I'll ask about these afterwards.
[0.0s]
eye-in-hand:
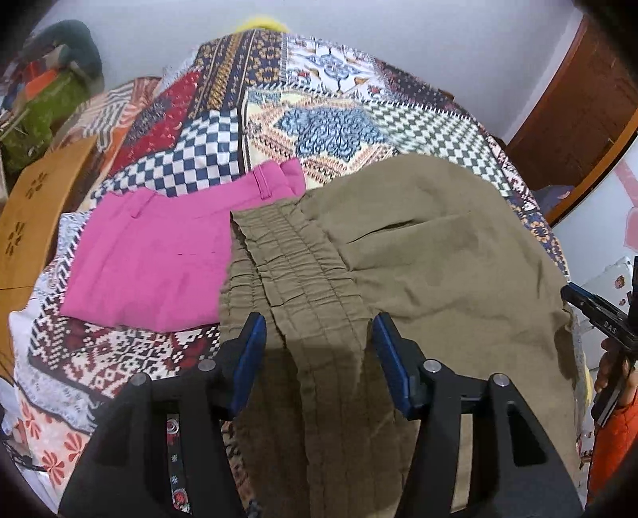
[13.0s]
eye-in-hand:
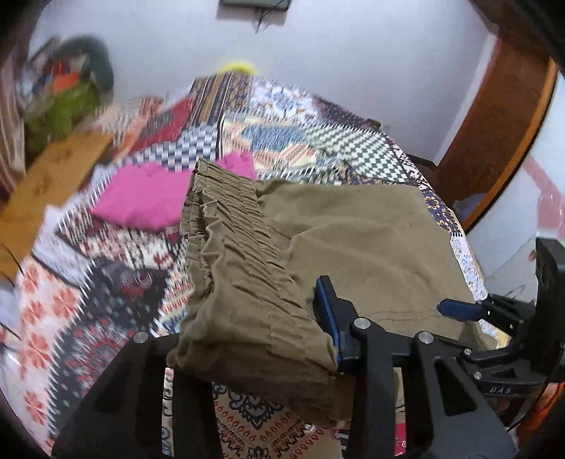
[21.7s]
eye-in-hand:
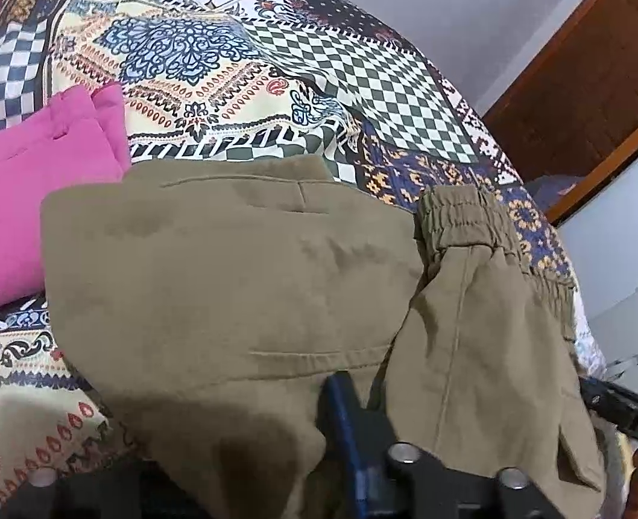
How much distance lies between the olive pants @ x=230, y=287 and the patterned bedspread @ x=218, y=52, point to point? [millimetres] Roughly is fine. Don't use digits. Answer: One hundred ninety-seven millimetres.
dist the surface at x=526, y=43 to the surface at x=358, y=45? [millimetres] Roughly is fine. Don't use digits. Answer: Two thousand fifty-nine millimetres.
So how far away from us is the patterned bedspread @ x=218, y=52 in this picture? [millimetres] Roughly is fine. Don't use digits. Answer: Two hundred twenty-four millimetres.
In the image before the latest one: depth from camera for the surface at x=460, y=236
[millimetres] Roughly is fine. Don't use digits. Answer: Three hundred thirty-three millimetres.
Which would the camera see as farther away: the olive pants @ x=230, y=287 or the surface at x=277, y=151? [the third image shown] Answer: The surface at x=277, y=151.
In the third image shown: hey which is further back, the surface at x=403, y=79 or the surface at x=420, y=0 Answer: The surface at x=420, y=0.
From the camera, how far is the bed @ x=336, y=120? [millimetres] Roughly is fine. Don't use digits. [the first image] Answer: Two hundred fifty-six millimetres.
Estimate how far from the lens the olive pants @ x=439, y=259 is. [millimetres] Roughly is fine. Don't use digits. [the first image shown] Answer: One hundred sixty-five millimetres.
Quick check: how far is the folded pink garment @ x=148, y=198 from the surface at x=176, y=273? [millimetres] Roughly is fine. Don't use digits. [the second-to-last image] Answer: One hundred fifty-four millimetres.
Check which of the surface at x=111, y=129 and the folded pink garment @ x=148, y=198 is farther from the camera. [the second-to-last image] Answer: The surface at x=111, y=129.
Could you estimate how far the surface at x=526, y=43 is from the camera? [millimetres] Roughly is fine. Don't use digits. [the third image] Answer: One thousand six hundred eighty-seven millimetres.
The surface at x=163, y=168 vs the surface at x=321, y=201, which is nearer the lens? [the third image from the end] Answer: The surface at x=321, y=201.
